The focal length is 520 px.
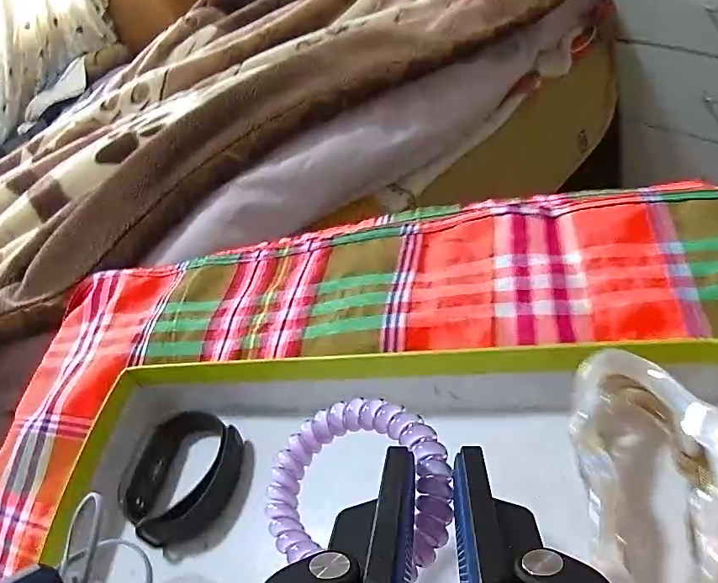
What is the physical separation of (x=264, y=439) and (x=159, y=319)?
0.418ft

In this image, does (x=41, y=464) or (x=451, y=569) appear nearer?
(x=451, y=569)

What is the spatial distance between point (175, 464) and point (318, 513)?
0.277ft

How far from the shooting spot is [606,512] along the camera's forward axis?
4.71 inches

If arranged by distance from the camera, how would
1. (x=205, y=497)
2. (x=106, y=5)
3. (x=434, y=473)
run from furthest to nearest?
(x=106, y=5) > (x=205, y=497) > (x=434, y=473)

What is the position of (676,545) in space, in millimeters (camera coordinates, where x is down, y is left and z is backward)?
(83, -102, -131)

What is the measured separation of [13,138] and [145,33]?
70.5 cm

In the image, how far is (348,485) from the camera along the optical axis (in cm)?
19.0

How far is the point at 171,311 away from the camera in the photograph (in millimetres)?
307

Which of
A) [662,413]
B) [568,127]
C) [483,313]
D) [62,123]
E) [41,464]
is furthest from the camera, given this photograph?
[62,123]

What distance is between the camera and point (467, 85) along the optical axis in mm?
546

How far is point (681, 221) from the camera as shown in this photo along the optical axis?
22.7cm

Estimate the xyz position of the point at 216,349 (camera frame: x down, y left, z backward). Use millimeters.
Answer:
(30, 78, -274)

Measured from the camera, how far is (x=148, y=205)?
1.567 ft

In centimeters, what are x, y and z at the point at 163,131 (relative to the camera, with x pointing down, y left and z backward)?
(-16.8, 20.6, -49.6)

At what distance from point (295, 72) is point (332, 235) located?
1.023ft

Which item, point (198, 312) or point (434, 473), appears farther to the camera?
point (198, 312)

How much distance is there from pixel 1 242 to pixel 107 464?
689mm

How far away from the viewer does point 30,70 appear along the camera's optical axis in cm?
187.3

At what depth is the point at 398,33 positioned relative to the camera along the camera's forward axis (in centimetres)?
55.4

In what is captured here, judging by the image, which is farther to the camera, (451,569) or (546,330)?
(546,330)

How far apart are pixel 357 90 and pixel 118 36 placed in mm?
2218

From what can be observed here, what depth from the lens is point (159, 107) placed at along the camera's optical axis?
0.816 metres
